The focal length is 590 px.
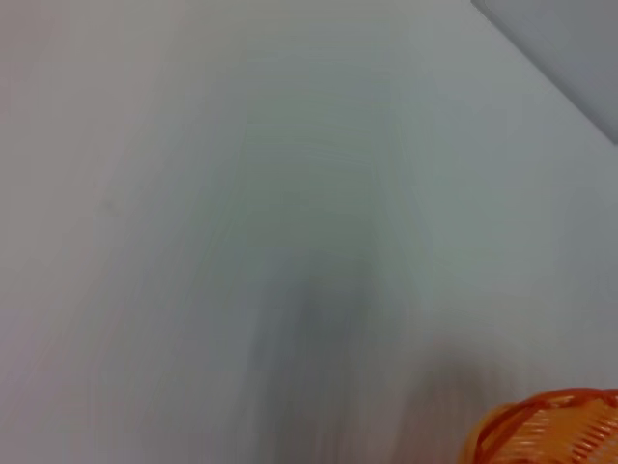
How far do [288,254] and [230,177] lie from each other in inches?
1.34

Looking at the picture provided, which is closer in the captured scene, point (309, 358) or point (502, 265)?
point (309, 358)

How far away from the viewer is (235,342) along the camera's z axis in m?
0.18

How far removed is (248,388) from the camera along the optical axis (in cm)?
18.2

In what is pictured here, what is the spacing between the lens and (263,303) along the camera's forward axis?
0.20 m

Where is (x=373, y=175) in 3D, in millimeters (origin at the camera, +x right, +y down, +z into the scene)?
(30, -26, 254)

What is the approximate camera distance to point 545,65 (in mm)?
412

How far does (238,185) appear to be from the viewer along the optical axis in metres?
0.20

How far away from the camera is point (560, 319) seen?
0.34 m

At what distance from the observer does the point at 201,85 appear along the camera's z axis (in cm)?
20.3

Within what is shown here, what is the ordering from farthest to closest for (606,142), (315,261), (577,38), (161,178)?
(606,142) → (577,38) → (315,261) → (161,178)

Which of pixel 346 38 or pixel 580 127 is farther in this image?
pixel 580 127

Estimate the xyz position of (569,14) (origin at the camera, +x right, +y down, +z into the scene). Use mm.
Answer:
(167, -138, 372)

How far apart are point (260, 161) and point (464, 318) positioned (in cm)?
12.6

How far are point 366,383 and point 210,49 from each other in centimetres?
13.3

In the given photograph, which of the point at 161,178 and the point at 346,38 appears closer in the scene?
the point at 161,178

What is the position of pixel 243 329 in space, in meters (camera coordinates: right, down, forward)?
(-0.019, 0.030, 0.187)

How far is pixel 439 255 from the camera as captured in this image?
27.1 cm

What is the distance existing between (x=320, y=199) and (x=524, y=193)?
0.17 meters

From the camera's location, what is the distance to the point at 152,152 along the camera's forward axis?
0.594 ft

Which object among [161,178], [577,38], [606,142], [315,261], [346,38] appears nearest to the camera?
[161,178]

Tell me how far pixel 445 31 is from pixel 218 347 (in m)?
0.24

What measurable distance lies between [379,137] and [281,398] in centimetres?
12.9
